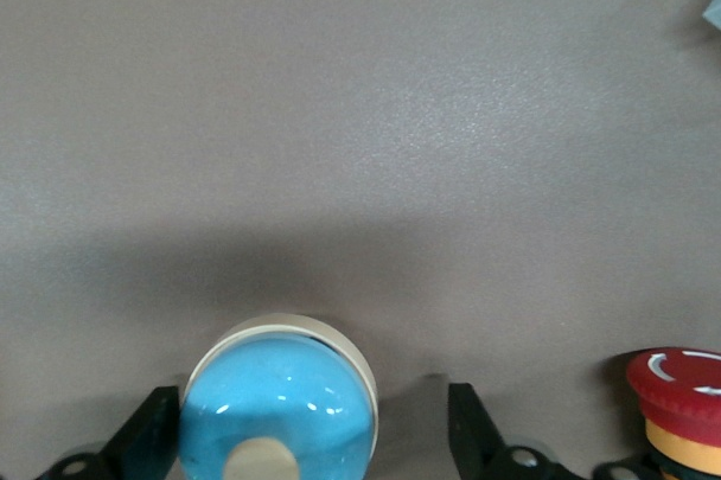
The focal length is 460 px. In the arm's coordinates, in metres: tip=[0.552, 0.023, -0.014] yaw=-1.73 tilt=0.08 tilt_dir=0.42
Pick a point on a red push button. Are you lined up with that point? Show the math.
Red push button: at (680, 409)
Going straight down, the gripper lands at: (314, 393)
Gap right in the image ~ 0.106 m
Gap up in the image ~ 0.010 m, after correcting for the viewing angle (in raw pixels, the point is below the landing spot)
Image right, in the arm's axes = (cos(yaw), sin(yaw)) = (cos(-1.73), sin(-1.73)) = (-0.159, -0.987)
Image up, in the arm's axes = (-sin(yaw), cos(yaw)) = (0.987, -0.159)
Move = gap right * image right + gap up * image up = 0.106 * (-0.159, -0.987) + 0.010 * (0.987, -0.159) = (-0.007, -0.106) m
Target = tip + move = (0.552, 0.023) + (-0.007, -0.106) = (0.545, -0.083) m
Distance to move = sqrt((-0.007)**2 + (-0.106)**2) = 0.106 m
Lined up (within 0.02 m)? 0.106 >= 0.02, so no
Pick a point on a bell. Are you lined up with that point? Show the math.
Bell: at (279, 416)
Going straight down, the gripper lands at: (314, 393)
Gap right in the image ~ -0.004 m
Gap up in the image ~ 0.014 m, after correcting for the viewing angle (in raw pixels, the point is below the landing spot)
Image right, in the arm's axes = (cos(yaw), sin(yaw)) = (cos(-1.73), sin(-1.73)) = (-0.159, -0.987)
Image up, in the arm's axes = (-sin(yaw), cos(yaw)) = (0.987, -0.159)
Move = gap right * image right + gap up * image up = -0.004 * (-0.159, -0.987) + 0.014 * (0.987, -0.159) = (0.014, 0.002) m
Target = tip + move = (0.552, 0.023) + (0.014, 0.002) = (0.566, 0.025) m
Distance to move = sqrt(0.014**2 + 0.002**2) = 0.014 m
Lined up (within 0.02 m)? 0.014 < 0.02, so yes
